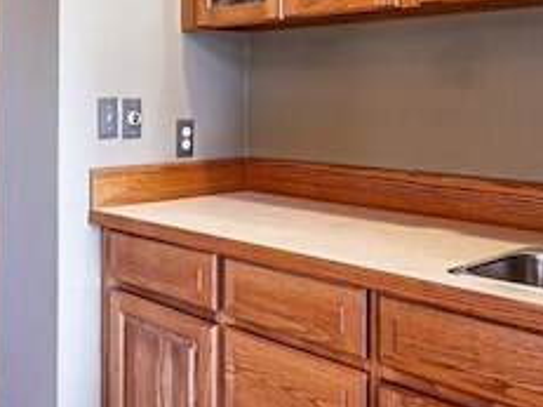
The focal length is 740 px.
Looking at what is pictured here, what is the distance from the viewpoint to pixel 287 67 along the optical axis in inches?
96.4

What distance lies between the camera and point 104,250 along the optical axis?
7.00ft

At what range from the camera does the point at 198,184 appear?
2410 mm

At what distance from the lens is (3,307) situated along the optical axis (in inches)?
89.1

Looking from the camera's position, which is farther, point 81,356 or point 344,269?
point 81,356

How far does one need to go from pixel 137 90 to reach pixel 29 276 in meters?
0.65

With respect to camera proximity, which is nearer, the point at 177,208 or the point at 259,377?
the point at 259,377

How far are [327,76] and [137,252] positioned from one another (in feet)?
2.73

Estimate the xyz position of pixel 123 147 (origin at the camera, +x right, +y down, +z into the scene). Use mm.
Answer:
(-443, -166, 2171)

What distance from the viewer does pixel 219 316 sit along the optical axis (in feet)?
6.00

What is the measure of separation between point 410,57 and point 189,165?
73 centimetres

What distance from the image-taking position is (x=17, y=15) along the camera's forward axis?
81.8 inches

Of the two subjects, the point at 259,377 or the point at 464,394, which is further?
the point at 259,377

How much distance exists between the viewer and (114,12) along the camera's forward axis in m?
2.09

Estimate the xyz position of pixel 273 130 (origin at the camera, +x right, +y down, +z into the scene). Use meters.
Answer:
(0.00, -0.25, 2.52)

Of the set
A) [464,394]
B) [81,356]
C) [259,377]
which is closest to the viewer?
[464,394]

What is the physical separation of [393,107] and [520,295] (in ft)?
3.15

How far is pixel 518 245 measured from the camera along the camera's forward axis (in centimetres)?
184

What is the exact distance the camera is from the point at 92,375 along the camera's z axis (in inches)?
85.9

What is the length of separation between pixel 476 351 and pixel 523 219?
2.28ft

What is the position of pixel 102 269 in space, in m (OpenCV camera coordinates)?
(-0.50, 0.19, 2.15)

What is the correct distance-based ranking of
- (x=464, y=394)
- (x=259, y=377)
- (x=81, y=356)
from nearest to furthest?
(x=464, y=394) < (x=259, y=377) < (x=81, y=356)

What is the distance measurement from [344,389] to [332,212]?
669 millimetres
